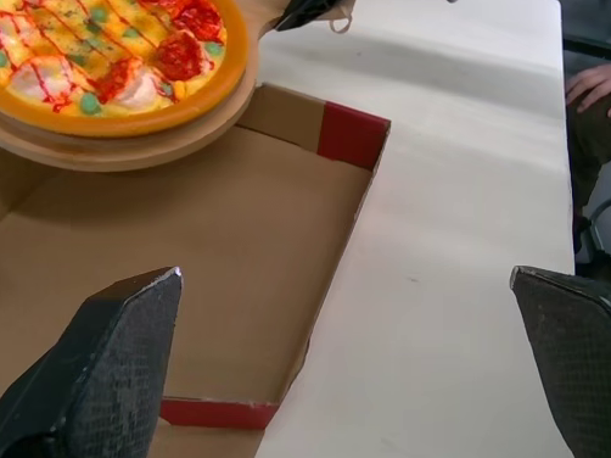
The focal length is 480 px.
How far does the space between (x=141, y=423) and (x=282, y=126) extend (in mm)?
293

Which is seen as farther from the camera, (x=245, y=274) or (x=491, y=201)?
(x=491, y=201)

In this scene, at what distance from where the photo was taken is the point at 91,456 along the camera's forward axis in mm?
60

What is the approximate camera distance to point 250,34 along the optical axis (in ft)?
1.052

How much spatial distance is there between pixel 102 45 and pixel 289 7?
0.136 meters

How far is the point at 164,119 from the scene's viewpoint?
256 millimetres

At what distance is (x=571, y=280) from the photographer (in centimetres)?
8.3

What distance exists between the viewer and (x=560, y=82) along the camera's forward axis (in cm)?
47.5

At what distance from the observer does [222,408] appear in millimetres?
201

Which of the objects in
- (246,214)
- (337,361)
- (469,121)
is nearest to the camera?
(337,361)

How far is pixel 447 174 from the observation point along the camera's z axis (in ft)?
1.196

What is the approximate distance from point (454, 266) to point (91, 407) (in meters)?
0.276

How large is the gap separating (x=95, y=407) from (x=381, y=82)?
41.7 cm

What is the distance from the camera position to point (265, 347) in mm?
253

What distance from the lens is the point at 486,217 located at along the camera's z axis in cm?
34.1

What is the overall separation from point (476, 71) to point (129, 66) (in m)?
0.339

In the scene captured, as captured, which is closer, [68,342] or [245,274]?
[68,342]

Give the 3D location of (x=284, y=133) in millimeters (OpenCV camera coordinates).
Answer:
(-15, -70, 354)

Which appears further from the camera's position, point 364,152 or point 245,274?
point 364,152

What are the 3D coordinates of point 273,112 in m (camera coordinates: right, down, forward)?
(-0.023, -0.083, 0.345)

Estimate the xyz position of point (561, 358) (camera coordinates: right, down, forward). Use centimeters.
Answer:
(4.5, 2.3, 8.3)

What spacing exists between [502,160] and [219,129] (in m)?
0.234

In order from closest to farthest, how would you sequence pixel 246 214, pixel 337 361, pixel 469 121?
pixel 337 361 < pixel 246 214 < pixel 469 121
